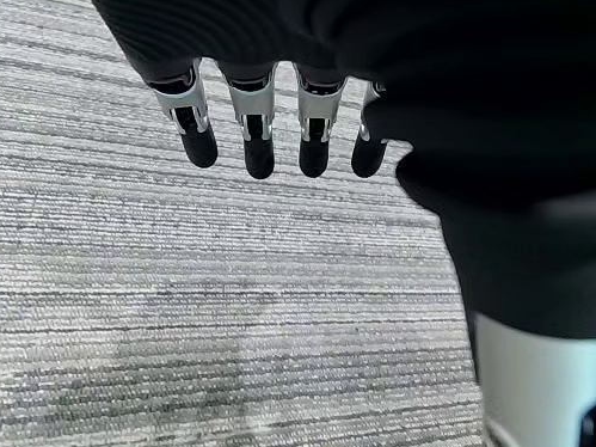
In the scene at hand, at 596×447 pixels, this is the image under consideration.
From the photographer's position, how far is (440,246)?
13.35 inches

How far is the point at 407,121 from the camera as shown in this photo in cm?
6.4

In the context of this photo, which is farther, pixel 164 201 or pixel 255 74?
pixel 164 201

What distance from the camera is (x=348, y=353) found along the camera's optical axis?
0.824ft

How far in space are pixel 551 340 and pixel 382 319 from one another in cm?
22.1

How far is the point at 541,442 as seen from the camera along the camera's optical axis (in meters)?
0.070

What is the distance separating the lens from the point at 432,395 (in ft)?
0.834

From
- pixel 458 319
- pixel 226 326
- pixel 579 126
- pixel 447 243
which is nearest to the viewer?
pixel 579 126

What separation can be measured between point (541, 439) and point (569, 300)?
0.031 metres

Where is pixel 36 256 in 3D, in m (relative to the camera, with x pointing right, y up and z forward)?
(-0.160, -0.020, 0.222)

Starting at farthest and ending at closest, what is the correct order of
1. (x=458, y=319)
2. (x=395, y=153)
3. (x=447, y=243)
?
(x=395, y=153)
(x=458, y=319)
(x=447, y=243)

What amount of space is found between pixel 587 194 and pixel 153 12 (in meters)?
0.084

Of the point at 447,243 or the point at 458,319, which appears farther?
the point at 458,319

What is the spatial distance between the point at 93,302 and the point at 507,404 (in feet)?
0.716

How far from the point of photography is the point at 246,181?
12.26 inches

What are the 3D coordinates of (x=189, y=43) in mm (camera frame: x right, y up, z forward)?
(-25, 41, 88)

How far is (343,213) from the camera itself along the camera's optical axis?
0.325m

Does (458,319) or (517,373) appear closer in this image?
(517,373)

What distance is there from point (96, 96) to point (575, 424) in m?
0.358

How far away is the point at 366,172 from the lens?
19.2 centimetres

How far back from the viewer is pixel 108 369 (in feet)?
0.650

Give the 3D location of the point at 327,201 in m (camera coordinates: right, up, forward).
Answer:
(0.026, 0.019, 0.328)
